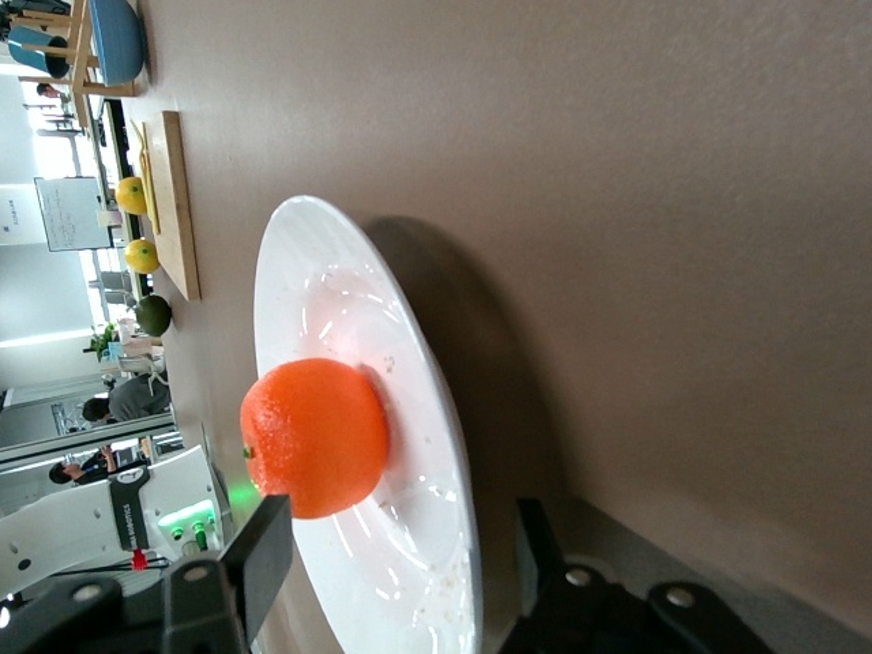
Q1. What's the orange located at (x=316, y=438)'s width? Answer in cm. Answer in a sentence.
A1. The estimated width of the orange located at (x=316, y=438) is 6.5 cm.

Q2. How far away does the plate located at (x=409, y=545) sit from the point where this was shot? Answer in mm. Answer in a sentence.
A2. Looking through the camera, the plate located at (x=409, y=545) is about 247 mm away.

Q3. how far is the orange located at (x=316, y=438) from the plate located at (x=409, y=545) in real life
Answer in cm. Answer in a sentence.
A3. Measured point to point, the plate located at (x=409, y=545) and the orange located at (x=316, y=438) are 7.3 cm apart.

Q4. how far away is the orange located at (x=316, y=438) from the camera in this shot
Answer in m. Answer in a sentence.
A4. From the lens, the orange located at (x=316, y=438) is about 0.220 m away.

